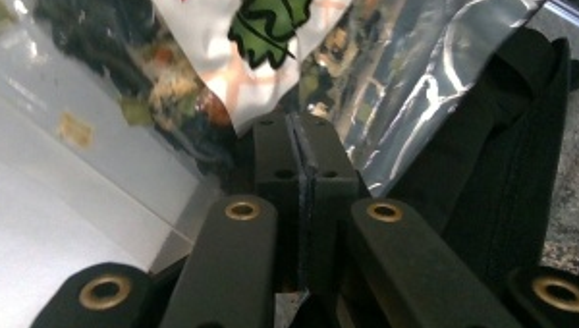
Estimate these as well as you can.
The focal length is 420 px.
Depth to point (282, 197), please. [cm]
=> 8.6 centimetres
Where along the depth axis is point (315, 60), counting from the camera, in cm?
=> 12.6 centimetres
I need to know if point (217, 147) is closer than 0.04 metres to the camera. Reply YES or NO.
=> NO
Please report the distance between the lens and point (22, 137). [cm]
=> 9.6 centimetres
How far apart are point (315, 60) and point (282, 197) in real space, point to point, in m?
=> 0.056 metres
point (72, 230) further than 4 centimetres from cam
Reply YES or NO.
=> YES
